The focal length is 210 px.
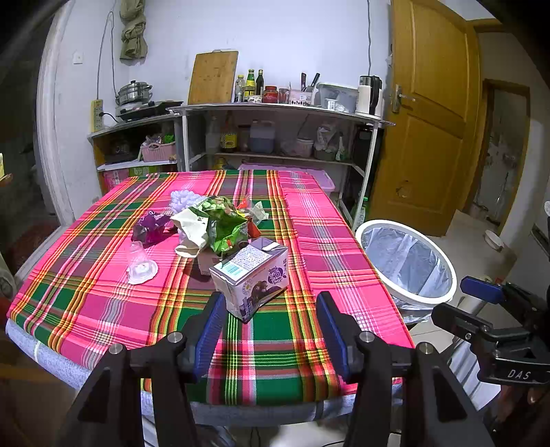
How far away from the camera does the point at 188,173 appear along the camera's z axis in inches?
22.42

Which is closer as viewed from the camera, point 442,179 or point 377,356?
point 377,356

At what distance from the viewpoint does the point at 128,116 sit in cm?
86.5

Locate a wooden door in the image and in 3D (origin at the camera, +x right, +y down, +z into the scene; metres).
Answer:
(433, 116), at (1.011, -0.778, 0.864)

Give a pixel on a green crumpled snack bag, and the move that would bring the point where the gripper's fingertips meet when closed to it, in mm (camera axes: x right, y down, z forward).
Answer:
(225,225), offset (-44, -48, 64)

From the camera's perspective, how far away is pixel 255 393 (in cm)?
13.3

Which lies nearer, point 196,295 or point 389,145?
point 196,295

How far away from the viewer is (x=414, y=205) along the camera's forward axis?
1.24 metres

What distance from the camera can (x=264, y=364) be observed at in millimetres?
160

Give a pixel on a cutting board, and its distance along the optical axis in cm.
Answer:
(213, 77), 107.1 cm

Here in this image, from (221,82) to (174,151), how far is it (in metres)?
0.61

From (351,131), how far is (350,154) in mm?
170

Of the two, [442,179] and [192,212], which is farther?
[442,179]

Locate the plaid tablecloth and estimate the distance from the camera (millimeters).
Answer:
(102, 275), 223 millimeters

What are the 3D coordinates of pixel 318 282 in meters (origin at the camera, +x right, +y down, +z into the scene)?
(0.055, 0.050, 0.248)

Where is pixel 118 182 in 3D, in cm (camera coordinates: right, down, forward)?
(-106.7, -40.2, 113.2)

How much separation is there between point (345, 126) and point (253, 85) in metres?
0.69

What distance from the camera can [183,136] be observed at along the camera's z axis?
3.136ft

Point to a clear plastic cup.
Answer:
[139, 263]

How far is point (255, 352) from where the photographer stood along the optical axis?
169 mm

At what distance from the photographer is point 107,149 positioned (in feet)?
3.37

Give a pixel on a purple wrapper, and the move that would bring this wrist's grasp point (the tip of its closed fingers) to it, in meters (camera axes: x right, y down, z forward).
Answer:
[151,226], offset (-0.175, -0.054, 0.138)

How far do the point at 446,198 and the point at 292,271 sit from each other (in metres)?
1.62
